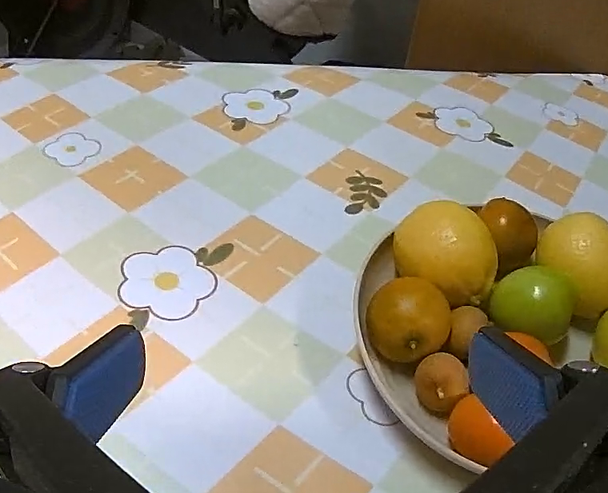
(1) More than 530 mm between the camera and the spot at (1, 338)? Yes or no?
Solution: no
(2) is the camera less than 210 mm away from the spot at (290, 112)
Yes or no?
Solution: no
(3) Where along the depth axis is the spot at (213, 164), counting from the camera?
Solution: 419 mm
